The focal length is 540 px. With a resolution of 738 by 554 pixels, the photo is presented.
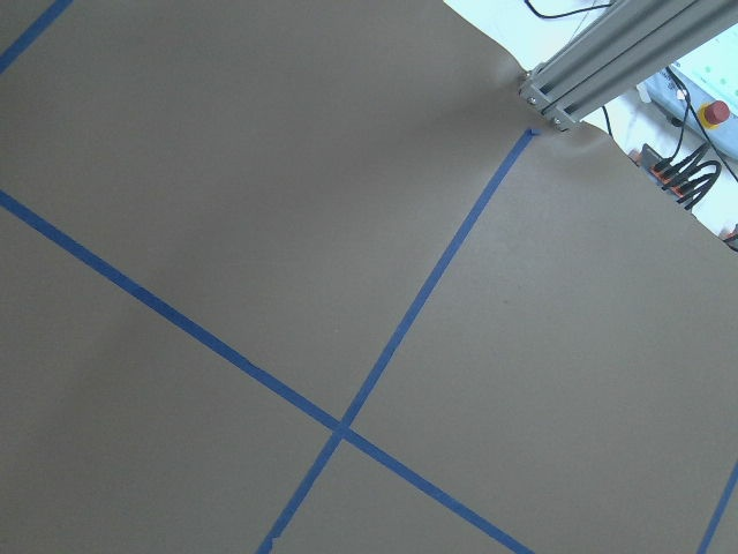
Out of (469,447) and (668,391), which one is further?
(668,391)

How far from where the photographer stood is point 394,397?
484mm

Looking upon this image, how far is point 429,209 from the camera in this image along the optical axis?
51.4 cm

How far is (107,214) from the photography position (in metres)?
0.438

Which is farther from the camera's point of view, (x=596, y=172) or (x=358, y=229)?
(x=596, y=172)

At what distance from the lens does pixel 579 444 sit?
52.6cm

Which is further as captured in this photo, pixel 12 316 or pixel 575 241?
pixel 575 241

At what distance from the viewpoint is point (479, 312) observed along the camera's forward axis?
515 mm

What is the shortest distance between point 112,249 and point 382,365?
247mm

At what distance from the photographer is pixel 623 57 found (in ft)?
1.457

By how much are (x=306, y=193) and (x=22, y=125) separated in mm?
233

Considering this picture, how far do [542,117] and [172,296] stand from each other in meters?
0.402

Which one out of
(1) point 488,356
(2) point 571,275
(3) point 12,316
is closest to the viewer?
(3) point 12,316

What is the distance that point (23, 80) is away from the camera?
43.3cm

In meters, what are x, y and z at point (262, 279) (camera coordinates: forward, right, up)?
(0.465, -0.093, 0.000)

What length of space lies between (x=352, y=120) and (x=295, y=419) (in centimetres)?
27.6

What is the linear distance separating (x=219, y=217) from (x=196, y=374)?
0.438ft

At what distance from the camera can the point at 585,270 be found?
55.1 cm

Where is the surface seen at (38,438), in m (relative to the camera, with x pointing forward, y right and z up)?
(0.406, -0.252, -0.120)

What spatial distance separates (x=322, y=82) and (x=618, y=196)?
33.2cm

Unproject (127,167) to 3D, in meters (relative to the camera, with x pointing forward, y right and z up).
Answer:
(0.446, -0.202, 0.093)

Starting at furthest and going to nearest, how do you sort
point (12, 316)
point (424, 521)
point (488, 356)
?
point (488, 356), point (424, 521), point (12, 316)

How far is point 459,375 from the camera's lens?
0.502m
